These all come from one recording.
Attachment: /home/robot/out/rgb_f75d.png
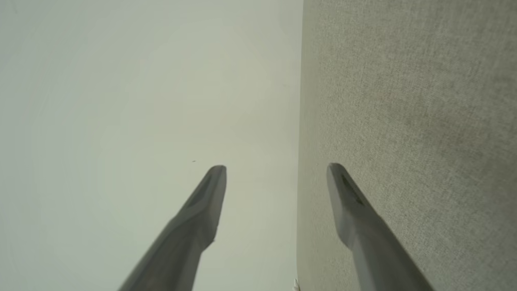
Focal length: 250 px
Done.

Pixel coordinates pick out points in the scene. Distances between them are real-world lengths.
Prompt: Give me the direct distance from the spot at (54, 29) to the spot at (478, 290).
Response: 74.1 centimeters

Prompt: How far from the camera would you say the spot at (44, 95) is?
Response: 61.2 centimeters

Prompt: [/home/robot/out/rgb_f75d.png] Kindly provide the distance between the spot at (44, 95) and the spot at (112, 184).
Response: 26.0 centimeters

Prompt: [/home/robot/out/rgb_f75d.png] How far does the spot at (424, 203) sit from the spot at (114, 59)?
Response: 64.1 centimeters

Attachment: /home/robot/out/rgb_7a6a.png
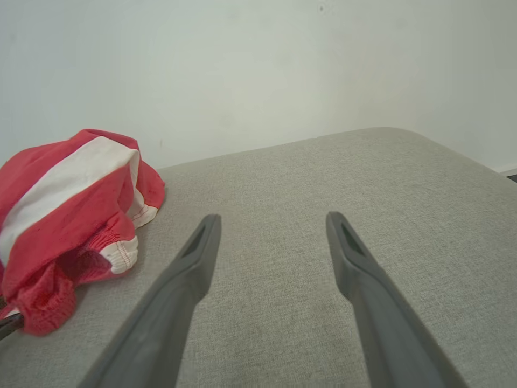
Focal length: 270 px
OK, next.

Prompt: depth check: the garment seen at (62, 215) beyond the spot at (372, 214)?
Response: no

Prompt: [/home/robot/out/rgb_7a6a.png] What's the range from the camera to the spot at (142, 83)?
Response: 58.0 centimeters

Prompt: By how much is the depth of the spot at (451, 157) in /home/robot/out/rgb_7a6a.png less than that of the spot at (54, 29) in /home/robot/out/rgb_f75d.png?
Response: 19.7 centimeters

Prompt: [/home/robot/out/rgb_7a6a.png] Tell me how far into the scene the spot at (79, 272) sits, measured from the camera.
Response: 22.5 centimeters

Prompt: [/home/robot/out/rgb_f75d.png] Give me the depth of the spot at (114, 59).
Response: 58.5 centimeters

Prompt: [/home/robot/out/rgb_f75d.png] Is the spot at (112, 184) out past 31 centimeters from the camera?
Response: yes

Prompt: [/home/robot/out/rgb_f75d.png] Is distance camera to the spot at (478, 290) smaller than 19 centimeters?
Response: yes

